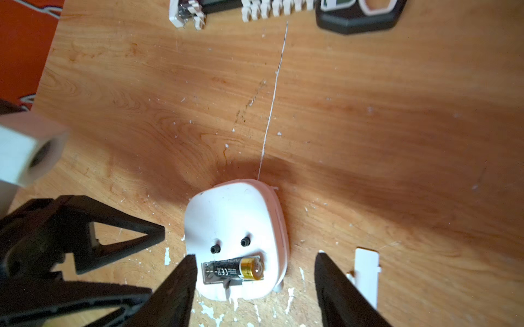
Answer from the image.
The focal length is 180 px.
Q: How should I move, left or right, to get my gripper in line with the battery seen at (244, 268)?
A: The battery seen at (244, 268)? left.
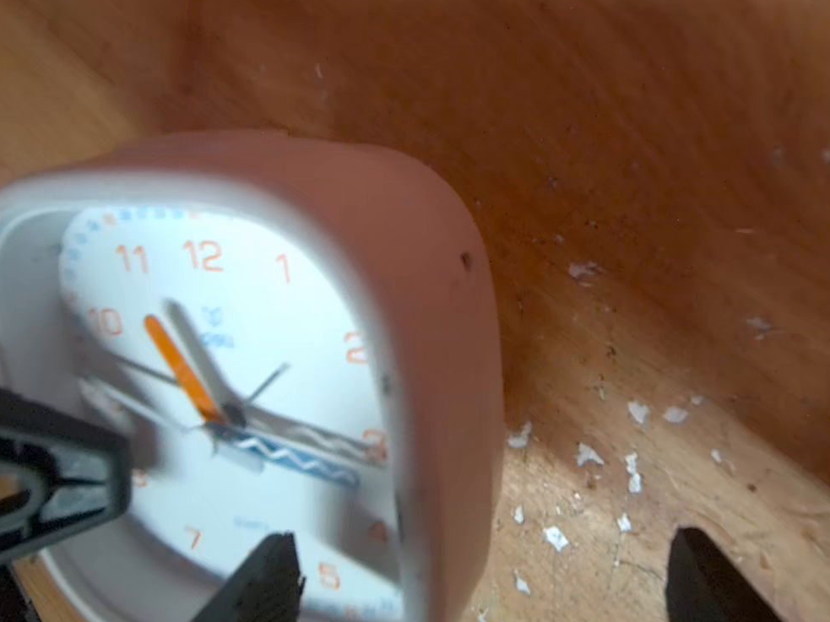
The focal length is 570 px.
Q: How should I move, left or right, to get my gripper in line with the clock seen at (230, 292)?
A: The clock seen at (230, 292)? left.
